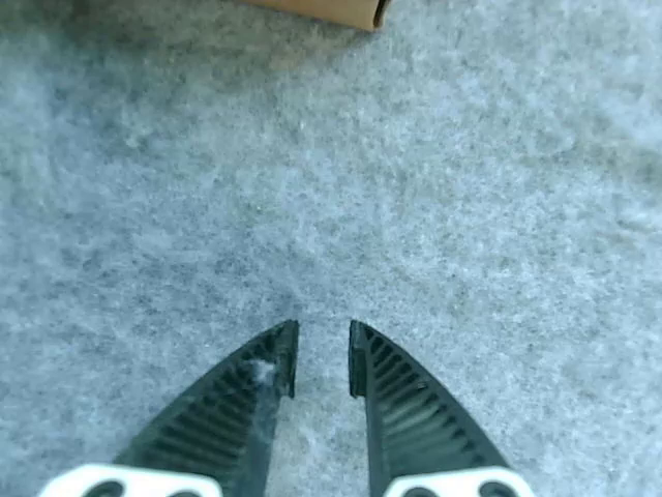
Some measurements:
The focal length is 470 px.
Along the camera's viewing axis, the spot at pixel (70, 430) is 121 mm out.
The real-world distance between the spot at pixel (350, 213) and the spot at pixel (530, 340) is approximately 64 mm.
By my estimate, the spot at pixel (530, 340) is 136 mm from the camera.
